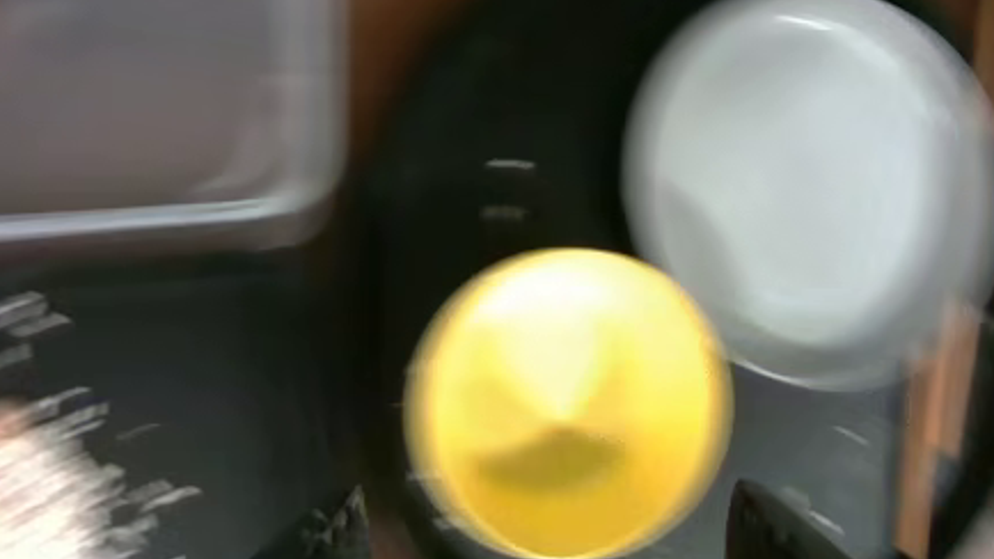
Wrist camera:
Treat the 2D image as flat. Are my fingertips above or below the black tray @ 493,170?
The fingertips appear below the black tray @ 493,170 in the 2D image.
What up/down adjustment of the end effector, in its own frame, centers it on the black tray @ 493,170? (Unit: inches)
Shift 1.4 inches down.
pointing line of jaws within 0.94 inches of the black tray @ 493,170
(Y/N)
N
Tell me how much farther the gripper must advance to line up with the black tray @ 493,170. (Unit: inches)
I'd say 9.4 inches.
